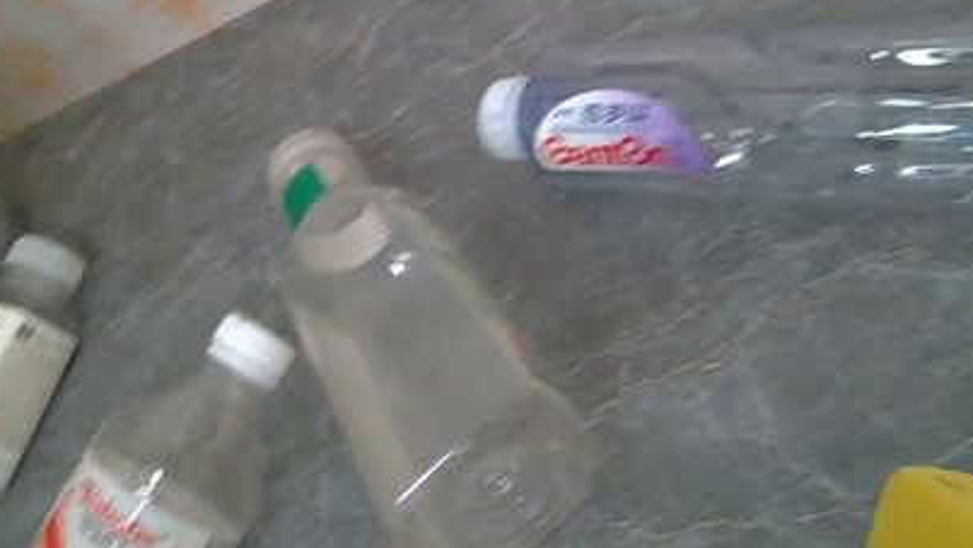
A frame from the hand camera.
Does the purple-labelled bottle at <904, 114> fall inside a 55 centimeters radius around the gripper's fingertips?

Yes

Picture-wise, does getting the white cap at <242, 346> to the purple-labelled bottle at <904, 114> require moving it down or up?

Up

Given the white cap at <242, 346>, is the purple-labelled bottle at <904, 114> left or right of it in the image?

Right

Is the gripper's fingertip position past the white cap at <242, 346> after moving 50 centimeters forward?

Yes

